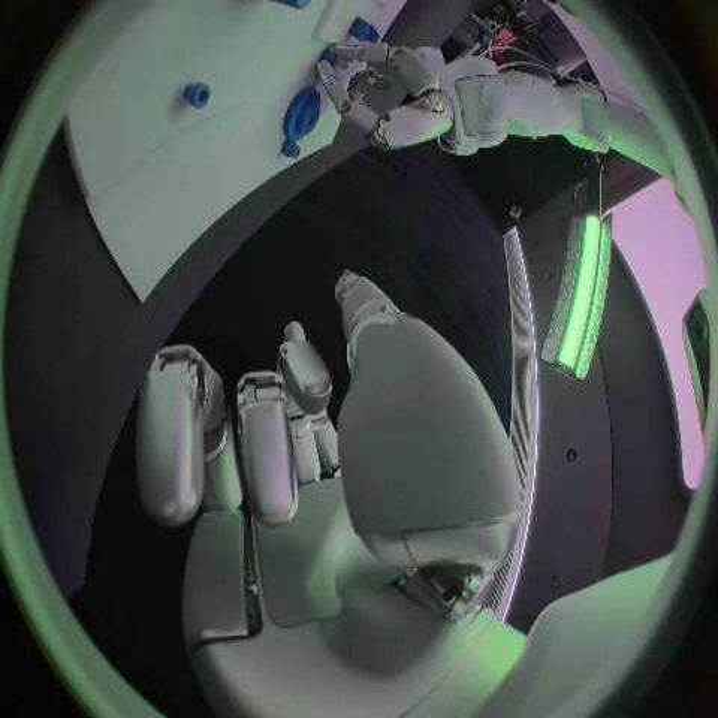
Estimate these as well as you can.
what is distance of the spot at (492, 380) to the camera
140.5 cm
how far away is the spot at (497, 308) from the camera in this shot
166.1 cm
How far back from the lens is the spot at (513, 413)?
155.5 cm
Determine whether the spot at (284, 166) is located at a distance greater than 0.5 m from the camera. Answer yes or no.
No
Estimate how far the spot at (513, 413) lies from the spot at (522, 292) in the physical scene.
123.0 cm
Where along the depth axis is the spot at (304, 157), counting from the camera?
28.8 cm
